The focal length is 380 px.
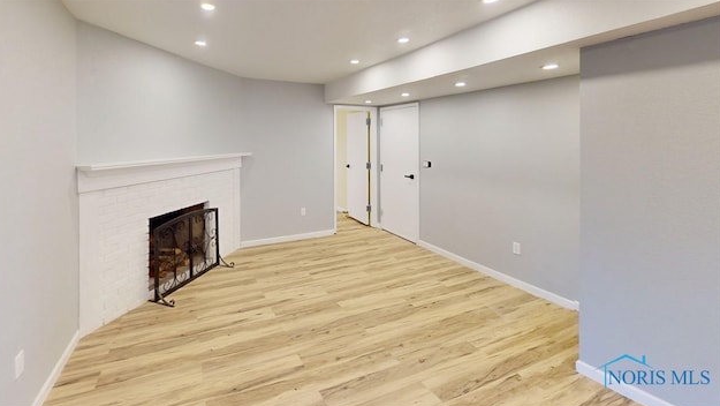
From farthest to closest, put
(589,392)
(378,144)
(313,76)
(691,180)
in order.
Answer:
(378,144) → (313,76) → (589,392) → (691,180)

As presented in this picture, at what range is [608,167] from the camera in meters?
2.21

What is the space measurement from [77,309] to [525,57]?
3.59m

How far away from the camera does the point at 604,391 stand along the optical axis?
2255 mm

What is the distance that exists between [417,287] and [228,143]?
9.66 ft

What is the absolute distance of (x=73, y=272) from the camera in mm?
2643

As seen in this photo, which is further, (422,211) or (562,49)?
(422,211)

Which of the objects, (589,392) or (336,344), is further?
(336,344)

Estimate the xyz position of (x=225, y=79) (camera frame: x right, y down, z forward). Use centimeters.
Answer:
(-167, -153, 472)

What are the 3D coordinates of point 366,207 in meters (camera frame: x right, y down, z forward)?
(0.12, 0.07, 6.81)

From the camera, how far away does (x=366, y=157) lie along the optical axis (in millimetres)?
6616

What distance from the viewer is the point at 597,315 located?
7.69ft

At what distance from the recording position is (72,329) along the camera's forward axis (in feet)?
8.65

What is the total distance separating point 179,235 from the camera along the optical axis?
4.13m

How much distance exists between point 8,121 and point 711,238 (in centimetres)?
335

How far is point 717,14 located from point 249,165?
478 centimetres

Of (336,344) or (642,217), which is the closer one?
(642,217)

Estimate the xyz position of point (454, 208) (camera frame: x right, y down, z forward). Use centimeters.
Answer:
(117, 6, 476)

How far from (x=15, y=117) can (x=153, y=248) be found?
6.11 ft

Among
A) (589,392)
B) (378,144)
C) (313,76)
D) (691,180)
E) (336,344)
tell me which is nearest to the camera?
(691,180)

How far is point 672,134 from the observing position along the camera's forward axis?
193 centimetres

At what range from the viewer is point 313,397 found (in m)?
2.19

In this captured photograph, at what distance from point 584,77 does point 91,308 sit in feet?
12.3
